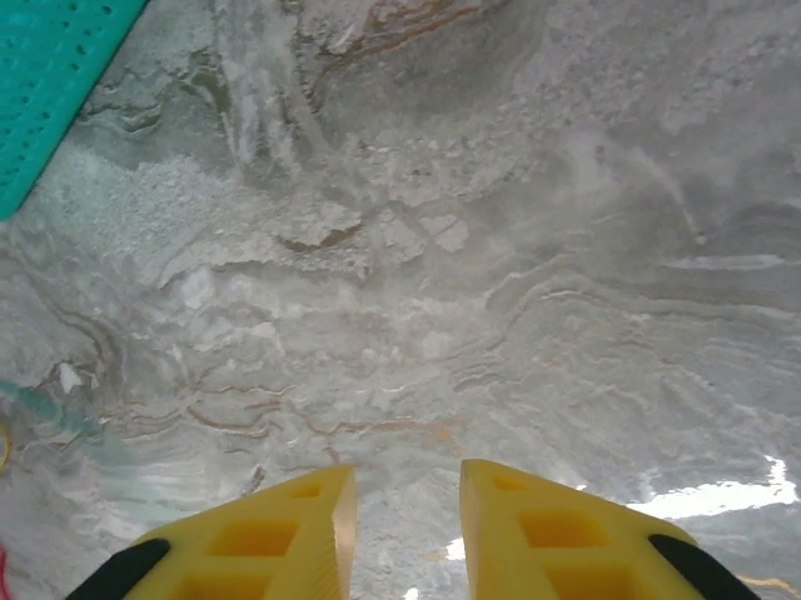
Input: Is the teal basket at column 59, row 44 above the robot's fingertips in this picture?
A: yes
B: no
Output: A
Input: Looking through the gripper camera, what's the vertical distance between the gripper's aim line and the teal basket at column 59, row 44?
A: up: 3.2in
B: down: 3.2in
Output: A
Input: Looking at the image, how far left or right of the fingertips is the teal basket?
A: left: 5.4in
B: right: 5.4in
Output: A
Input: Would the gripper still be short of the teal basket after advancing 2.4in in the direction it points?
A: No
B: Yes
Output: B
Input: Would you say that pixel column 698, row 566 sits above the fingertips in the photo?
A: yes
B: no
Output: B
